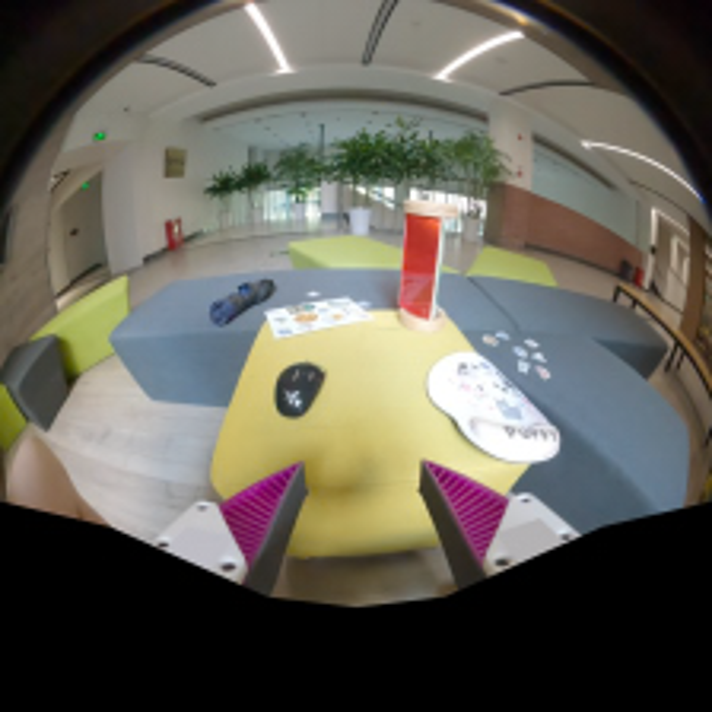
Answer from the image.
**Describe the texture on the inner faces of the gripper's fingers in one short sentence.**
They are magenta with a row of parallel ridges.

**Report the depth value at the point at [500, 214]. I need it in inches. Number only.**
152.6

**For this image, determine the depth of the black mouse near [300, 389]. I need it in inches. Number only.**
14.1

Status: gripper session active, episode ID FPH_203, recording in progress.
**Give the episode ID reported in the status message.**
FPH_203

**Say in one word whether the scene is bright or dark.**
Bright

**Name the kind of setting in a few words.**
An indoor lounge or lobby

